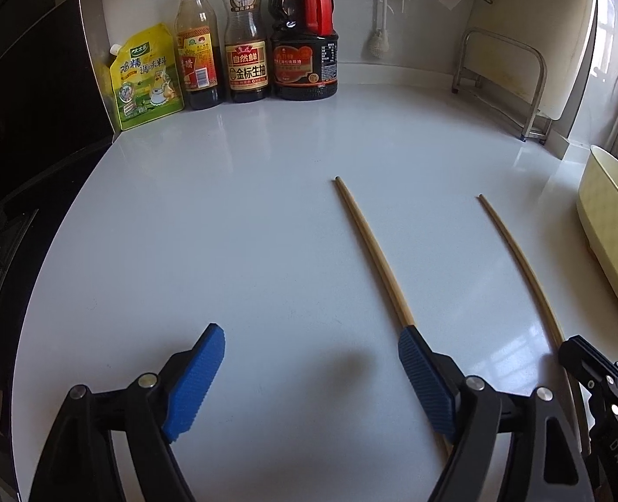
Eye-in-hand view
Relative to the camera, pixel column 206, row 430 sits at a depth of 4.0 inches.
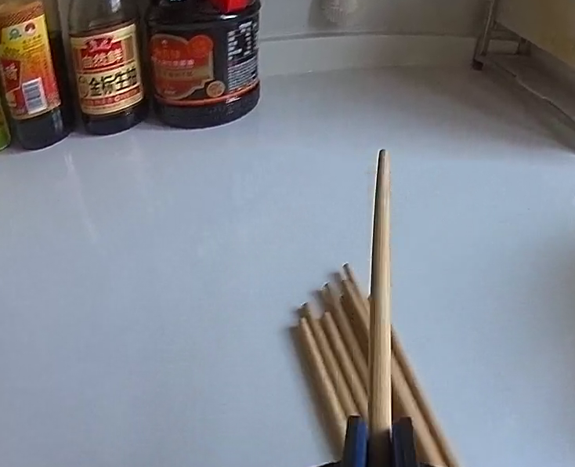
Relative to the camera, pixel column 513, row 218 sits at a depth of 12.7 inches.
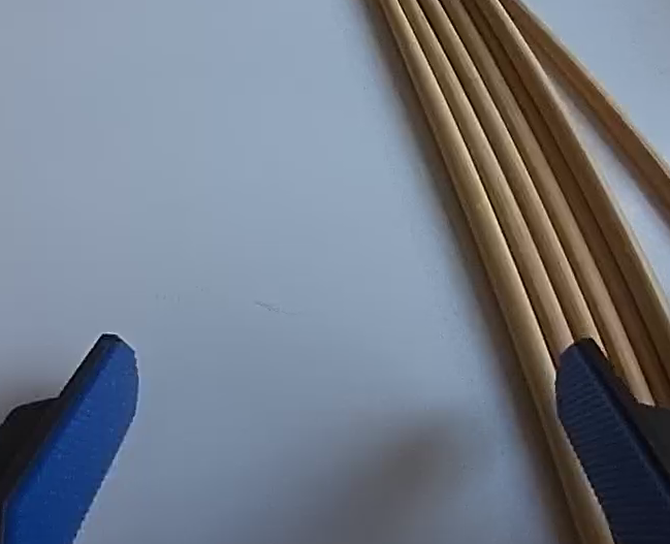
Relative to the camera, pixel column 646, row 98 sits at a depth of 7.1 inches.
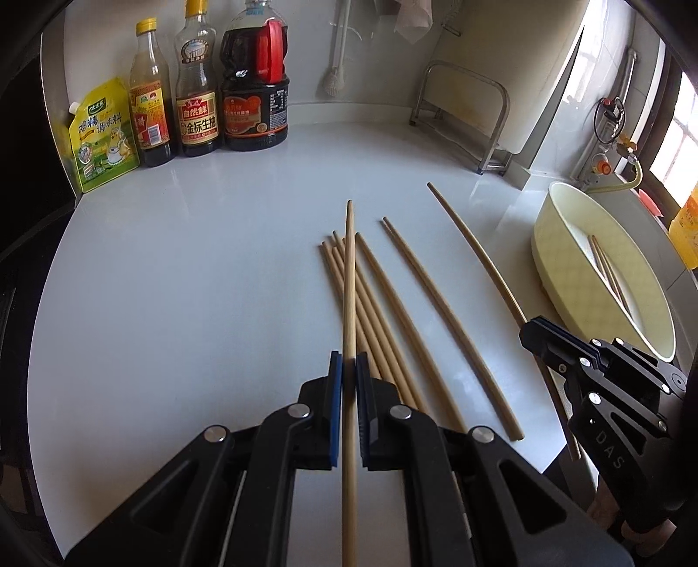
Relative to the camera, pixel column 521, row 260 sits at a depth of 10.6 inches.
